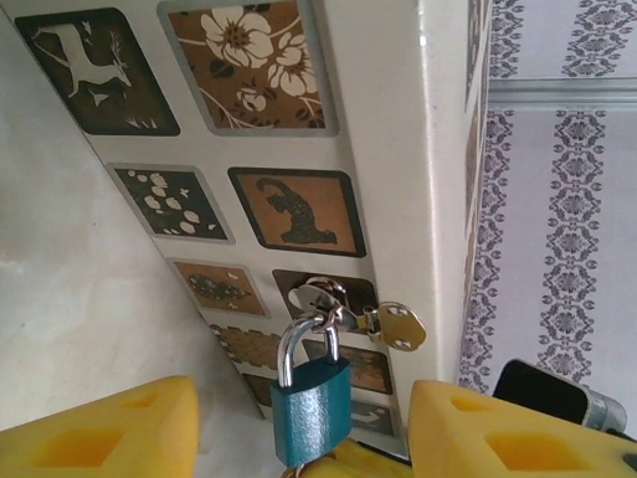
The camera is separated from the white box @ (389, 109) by 0.082m.
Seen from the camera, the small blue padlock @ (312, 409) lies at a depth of 0.136m.
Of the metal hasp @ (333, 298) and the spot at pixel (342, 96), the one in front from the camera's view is the spot at pixel (342, 96).
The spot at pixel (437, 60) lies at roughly 0.080m from the camera.
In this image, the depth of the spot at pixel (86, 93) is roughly 0.104m.
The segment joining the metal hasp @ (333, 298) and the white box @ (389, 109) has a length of 0.063m.
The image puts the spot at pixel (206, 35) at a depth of 0.083m.
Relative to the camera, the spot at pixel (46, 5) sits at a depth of 0.089m.
